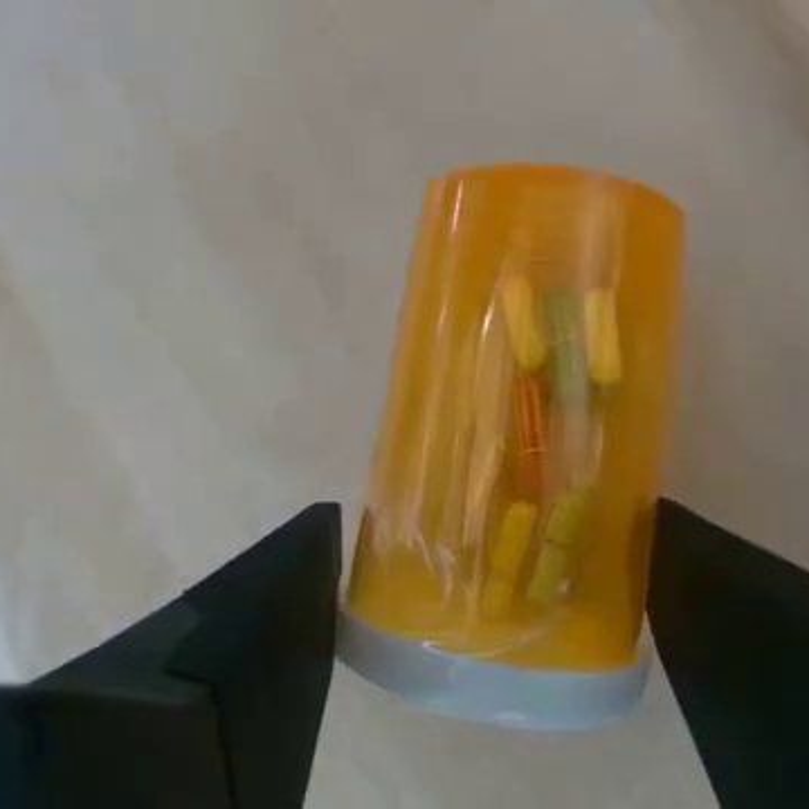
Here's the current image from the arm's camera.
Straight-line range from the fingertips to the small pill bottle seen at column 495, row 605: 2.5 centimeters.
